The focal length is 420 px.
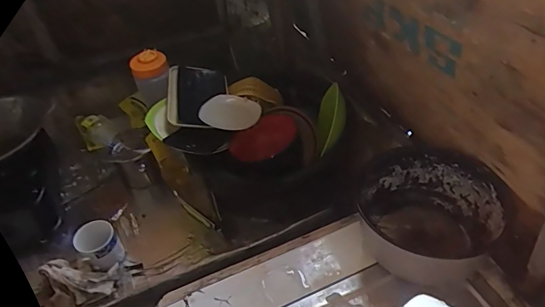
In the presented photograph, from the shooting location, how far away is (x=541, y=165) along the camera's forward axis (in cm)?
59.8

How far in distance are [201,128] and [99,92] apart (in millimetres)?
700

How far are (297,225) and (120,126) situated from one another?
59.5 centimetres

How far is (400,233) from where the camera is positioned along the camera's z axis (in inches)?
30.58

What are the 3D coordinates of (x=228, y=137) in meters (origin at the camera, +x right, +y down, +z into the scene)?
(-0.098, -0.035, 0.932)

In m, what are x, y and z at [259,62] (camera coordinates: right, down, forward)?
(-0.044, -0.306, 1.423)

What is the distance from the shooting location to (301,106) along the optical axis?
115.4 cm

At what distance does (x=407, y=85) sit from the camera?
3.034ft

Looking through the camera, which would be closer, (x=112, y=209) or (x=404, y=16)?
(x=404, y=16)

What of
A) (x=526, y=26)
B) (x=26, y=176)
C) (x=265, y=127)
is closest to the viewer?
(x=526, y=26)

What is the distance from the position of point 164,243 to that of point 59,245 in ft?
0.88

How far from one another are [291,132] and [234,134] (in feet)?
0.41

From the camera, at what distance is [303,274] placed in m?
0.74

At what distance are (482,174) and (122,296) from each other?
2.541ft

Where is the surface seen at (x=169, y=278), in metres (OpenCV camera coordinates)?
(-0.234, 0.286, 0.963)

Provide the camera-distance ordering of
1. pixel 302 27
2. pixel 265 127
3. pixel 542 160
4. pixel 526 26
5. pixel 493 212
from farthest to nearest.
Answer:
pixel 302 27 > pixel 265 127 > pixel 493 212 > pixel 542 160 > pixel 526 26

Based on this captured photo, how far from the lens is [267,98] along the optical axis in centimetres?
108.0

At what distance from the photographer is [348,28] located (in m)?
1.11

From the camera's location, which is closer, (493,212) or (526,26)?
(526,26)

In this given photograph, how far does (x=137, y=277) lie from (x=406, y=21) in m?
0.78

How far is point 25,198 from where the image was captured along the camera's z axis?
1.05 metres

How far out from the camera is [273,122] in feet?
3.21

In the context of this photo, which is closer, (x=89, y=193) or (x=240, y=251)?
(x=240, y=251)
